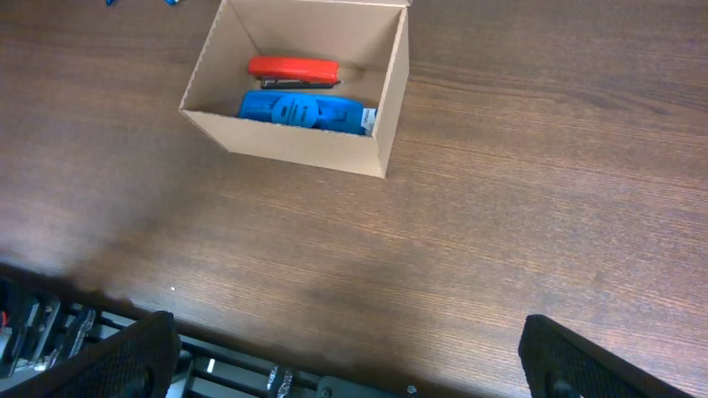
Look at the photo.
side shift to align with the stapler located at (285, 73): Left 7.6 cm
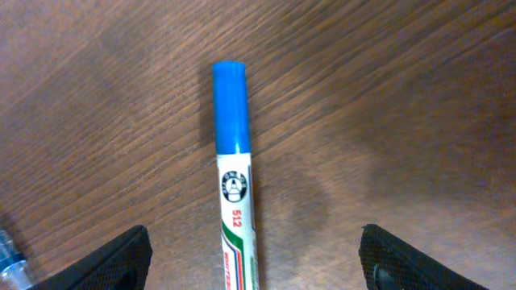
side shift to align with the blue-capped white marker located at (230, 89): Left 1.1 cm
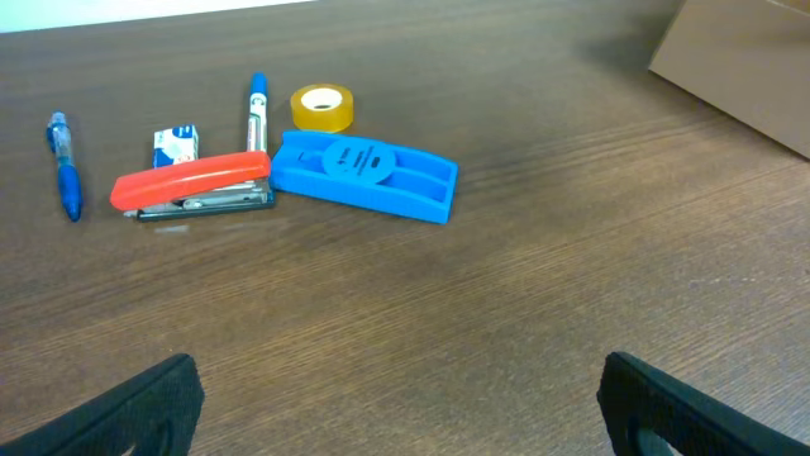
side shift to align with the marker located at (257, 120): Left 12.6 cm
